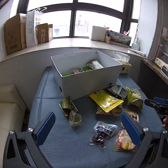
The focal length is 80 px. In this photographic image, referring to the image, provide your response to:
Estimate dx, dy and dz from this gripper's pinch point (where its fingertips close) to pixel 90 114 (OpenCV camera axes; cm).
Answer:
(1.5, 6.4, 13.8)

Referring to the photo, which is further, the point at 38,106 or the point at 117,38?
the point at 117,38

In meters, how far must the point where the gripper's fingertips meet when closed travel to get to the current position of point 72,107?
0.14

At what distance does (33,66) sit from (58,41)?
1.205 feet

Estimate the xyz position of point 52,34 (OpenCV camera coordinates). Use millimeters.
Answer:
(-415, -643, 835)

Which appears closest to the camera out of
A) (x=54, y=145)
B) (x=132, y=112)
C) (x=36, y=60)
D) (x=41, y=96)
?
(x=54, y=145)

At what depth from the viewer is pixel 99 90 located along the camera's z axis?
0.36 m

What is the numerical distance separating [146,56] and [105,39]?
491 millimetres

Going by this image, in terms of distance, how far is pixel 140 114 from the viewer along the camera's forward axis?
26.1 cm

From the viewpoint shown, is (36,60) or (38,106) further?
(36,60)

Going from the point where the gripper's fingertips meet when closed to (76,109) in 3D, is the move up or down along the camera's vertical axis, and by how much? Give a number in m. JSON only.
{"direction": "down", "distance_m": 0.042}

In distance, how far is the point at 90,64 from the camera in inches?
17.95

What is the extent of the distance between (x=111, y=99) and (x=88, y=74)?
0.12m

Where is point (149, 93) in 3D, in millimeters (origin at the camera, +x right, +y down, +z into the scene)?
(1142, 144, 1026)

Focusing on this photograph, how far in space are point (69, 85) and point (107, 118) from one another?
0.572ft

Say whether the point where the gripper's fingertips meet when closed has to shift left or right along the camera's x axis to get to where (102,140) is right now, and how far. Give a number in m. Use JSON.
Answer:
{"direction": "right", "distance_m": 0.045}

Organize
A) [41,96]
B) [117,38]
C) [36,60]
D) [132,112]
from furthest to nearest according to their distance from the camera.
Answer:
[117,38], [36,60], [41,96], [132,112]

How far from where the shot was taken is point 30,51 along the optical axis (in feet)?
1.46

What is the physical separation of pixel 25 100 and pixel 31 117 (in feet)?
2.09

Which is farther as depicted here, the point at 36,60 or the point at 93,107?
the point at 36,60

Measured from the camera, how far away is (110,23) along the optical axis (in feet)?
2.72

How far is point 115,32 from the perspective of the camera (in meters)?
0.69

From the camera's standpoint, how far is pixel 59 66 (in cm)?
40.4

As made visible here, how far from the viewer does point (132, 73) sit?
0.70 meters

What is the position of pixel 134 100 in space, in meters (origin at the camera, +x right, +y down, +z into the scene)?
(0.199, 0.062, 0.260)

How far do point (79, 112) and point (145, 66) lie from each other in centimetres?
83.0

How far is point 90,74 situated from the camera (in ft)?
0.89
